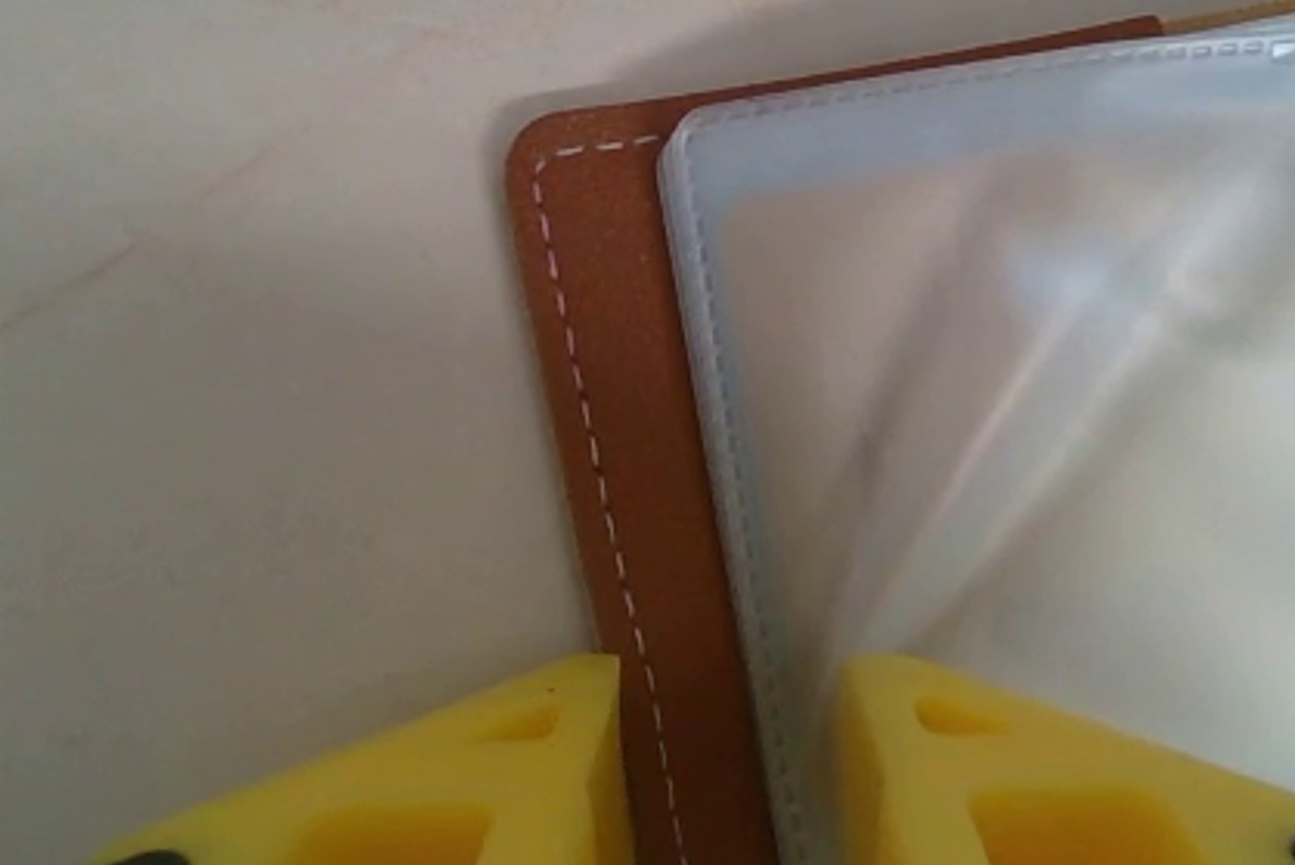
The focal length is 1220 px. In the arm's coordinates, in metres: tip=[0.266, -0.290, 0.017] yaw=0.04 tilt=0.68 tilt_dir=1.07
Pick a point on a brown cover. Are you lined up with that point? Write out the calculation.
Brown cover: at (608, 423)
Spot straight below the gripper: (737, 718)
Gap right in the picture: about -0.010 m
Gap up in the picture: about 0.022 m
Picture right, in the arm's axes = (cos(yaw), sin(yaw)) = (cos(0.04), sin(0.04)) = (0.999, 0.040)
Picture up, in the arm's axes = (-sin(yaw), cos(yaw)) = (-0.040, 0.999)
Move = gap right * picture right + gap up * picture up = -0.010 * (0.999, 0.040) + 0.022 * (-0.040, 0.999) = (-0.011, 0.022) m
Goal = tip + move = (0.266, -0.290) + (-0.011, 0.022) = (0.255, -0.268) m
Length of the move = sqrt((-0.011)^2 + 0.022^2) = 0.025 m
Lined up (within 0.02 m)? 0.025 >= 0.02, so no
